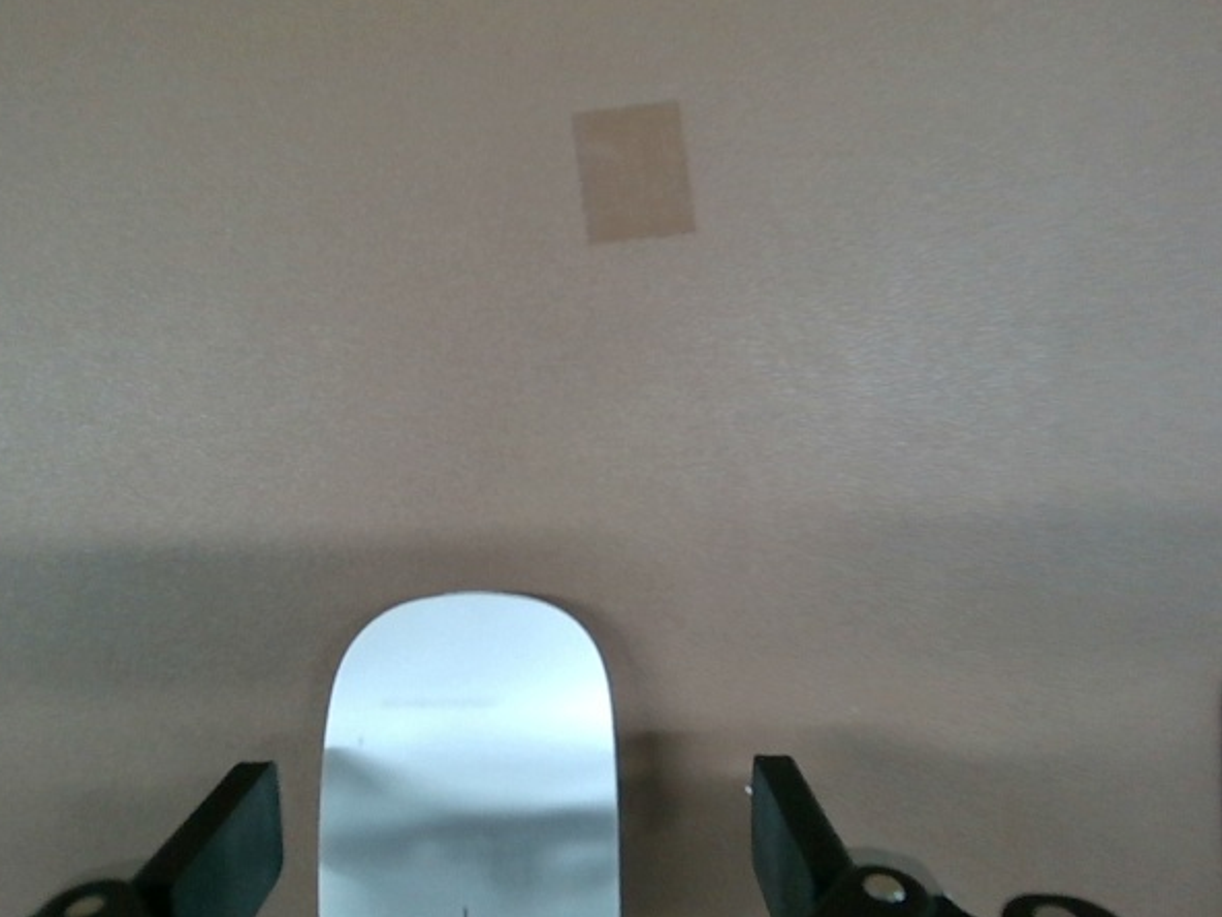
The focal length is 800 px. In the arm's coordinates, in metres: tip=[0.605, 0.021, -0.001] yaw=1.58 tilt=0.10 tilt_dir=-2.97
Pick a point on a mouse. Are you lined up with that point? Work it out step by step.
Mouse: at (469, 773)
Where the gripper would land: (519, 774)
Error right in the picture: about -0.008 m
Error up in the picture: about 0.005 m
Picture right, in the arm's axes = (cos(yaw), sin(yaw)) = (cos(1.58), sin(1.58)) = (-0.009, 1.000)
Picture up, in the arm's axes = (-sin(yaw), cos(yaw)) = (-1.000, -0.009)
Move = error right * picture right + error up * picture up = -0.008 * (-0.009, 1.000) + 0.005 * (-1.000, -0.009) = (-0.005, -0.008) m
Target = tip + move = (0.605, 0.021) + (-0.005, -0.008) = (0.600, 0.013) m
Length of the move = sqrt((-0.005)^2 + (-0.008)^2) = 0.009 m
Lined up (within 0.02 m)? 0.009 < 0.02, so yes
